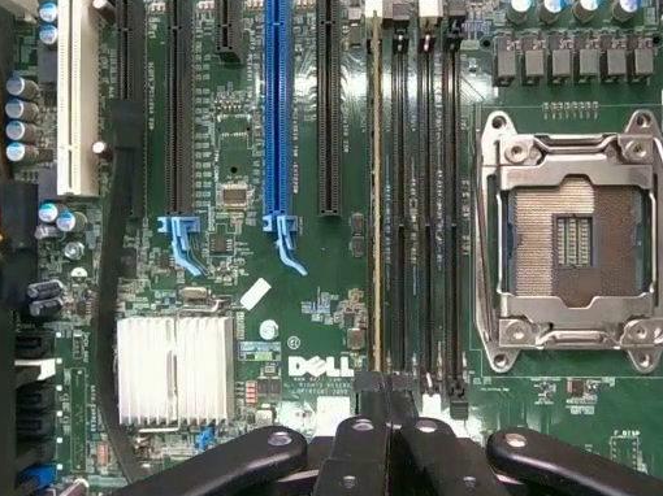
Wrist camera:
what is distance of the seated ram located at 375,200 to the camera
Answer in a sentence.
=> The camera is separated from the seated ram located at 375,200 by 0.203m.
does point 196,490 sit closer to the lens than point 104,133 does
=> Yes.
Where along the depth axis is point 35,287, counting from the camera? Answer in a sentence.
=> Point 35,287 lies at roughly 0.207m from the camera.
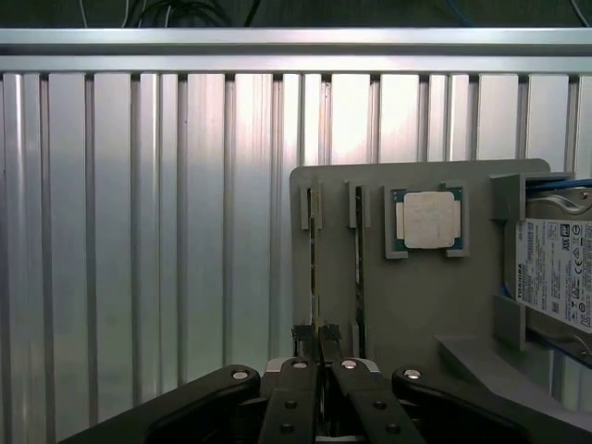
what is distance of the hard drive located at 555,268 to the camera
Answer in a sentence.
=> The camera is separated from the hard drive located at 555,268 by 0.222m.
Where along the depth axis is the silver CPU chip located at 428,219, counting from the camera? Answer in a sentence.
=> The silver CPU chip located at 428,219 lies at roughly 0.275m from the camera.
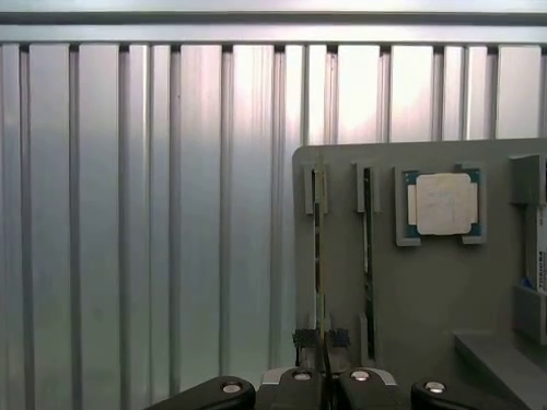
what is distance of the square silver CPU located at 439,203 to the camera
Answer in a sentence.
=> The camera is separated from the square silver CPU located at 439,203 by 0.295m.
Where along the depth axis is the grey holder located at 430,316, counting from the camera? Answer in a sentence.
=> The grey holder located at 430,316 lies at roughly 0.311m from the camera.
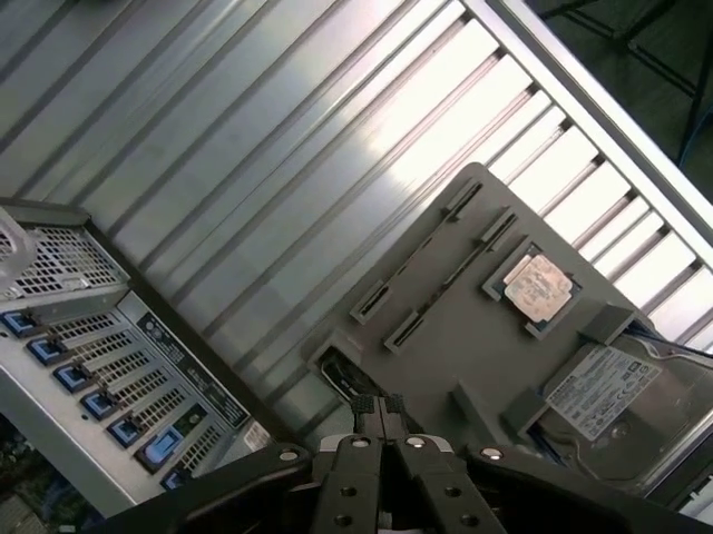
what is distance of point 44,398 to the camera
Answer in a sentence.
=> The camera is separated from point 44,398 by 0.210m.
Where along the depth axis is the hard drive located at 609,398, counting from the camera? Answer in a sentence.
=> The hard drive located at 609,398 lies at roughly 0.280m from the camera.
